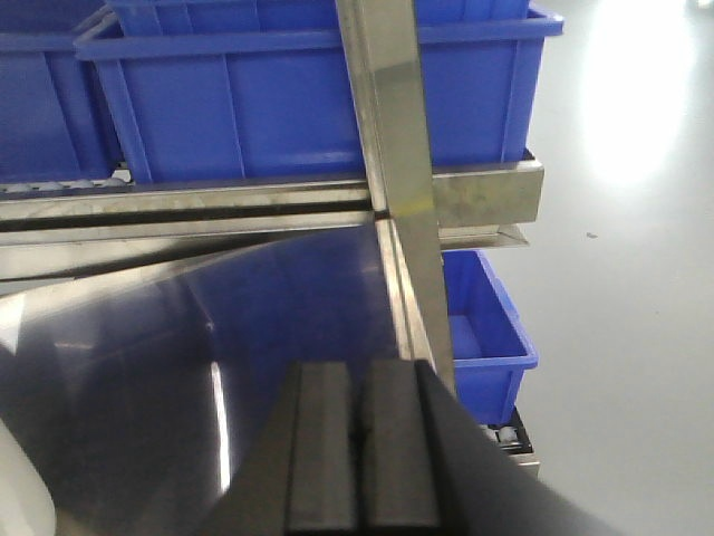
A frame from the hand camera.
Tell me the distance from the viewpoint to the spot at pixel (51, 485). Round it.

0.34 m

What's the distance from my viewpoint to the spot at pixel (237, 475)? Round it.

0.08 m

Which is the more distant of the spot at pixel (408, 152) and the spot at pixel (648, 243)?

the spot at pixel (648, 243)

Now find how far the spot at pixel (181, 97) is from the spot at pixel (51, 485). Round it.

0.37 m

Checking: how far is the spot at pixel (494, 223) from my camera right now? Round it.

0.61 m

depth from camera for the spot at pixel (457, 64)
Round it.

0.54 m

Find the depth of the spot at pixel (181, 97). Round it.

0.55 m

